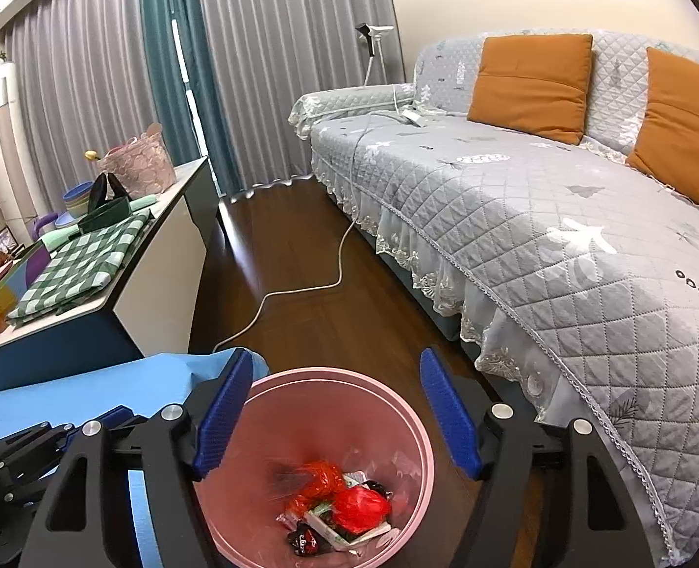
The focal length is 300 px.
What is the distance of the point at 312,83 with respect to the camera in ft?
5.73

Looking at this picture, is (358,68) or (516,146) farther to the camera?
(358,68)

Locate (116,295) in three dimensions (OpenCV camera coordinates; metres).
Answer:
(-0.316, 0.017, 0.321)

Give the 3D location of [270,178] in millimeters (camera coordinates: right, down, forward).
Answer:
(-571, -766, 2044)

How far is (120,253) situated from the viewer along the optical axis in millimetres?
347

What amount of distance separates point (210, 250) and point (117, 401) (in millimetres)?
1145

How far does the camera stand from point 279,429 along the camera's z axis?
1.217 ft

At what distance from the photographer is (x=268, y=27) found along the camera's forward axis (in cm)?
142.0

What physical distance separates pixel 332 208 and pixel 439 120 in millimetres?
694

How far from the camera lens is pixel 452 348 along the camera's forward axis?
2.217ft

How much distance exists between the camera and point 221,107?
5.349 ft

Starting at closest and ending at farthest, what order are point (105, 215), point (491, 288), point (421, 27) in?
point (491, 288) < point (105, 215) < point (421, 27)

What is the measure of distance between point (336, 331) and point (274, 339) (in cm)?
16.7

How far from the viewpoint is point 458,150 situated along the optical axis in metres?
0.57

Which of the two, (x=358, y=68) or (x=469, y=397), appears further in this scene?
(x=358, y=68)

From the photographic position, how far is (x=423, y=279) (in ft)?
2.03

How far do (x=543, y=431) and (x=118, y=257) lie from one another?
48.2 cm

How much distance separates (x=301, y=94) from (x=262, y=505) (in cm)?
218.5

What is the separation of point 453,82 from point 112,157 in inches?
57.39

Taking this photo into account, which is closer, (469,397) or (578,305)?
(469,397)

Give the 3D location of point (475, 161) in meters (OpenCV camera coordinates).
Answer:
(0.232, -0.221, 0.485)

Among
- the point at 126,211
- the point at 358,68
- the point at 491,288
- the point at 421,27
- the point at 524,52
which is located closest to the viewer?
the point at 491,288

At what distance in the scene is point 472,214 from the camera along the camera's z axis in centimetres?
41.3
